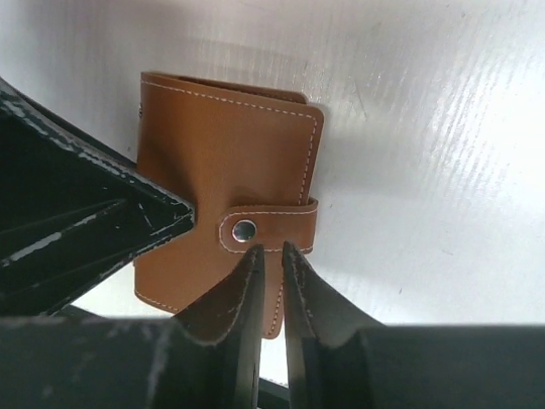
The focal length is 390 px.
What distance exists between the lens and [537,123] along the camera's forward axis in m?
0.140

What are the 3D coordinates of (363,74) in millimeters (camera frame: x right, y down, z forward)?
(36, -51, 154)

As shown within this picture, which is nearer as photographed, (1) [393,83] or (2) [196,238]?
(1) [393,83]

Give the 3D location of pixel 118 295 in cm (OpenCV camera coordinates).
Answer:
(-8.6, 5.1, 22.0)

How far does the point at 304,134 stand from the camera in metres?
0.155

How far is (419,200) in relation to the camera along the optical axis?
0.528 ft

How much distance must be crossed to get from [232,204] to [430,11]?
0.343 feet

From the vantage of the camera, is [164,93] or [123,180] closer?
[123,180]

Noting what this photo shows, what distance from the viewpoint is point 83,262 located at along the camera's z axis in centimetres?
13.3

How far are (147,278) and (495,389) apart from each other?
17.7cm

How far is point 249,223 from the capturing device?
161mm

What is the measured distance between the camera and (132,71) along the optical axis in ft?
0.592

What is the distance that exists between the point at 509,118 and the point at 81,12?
187mm

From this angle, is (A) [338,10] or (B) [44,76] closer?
(A) [338,10]

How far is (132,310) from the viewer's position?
0.724 feet

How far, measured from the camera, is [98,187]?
0.424ft

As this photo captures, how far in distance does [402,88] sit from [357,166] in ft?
0.114
